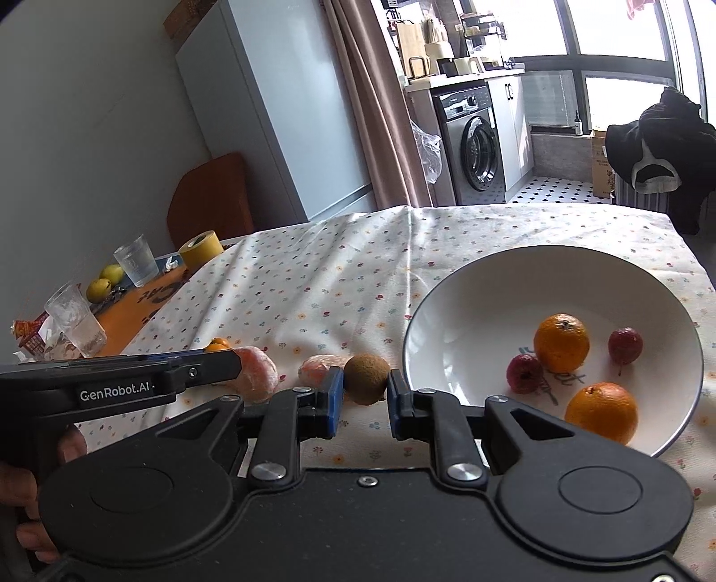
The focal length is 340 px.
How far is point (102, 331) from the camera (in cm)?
45.6
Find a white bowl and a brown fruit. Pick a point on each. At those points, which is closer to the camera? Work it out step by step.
White bowl: at (483, 316), depth ≈ 25.4 cm
Brown fruit: at (366, 372), depth ≈ 13.5 cm
Comparison: 13.5 < 25.4
Closer to the camera: brown fruit
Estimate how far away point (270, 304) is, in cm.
38.5
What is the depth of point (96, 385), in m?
0.093
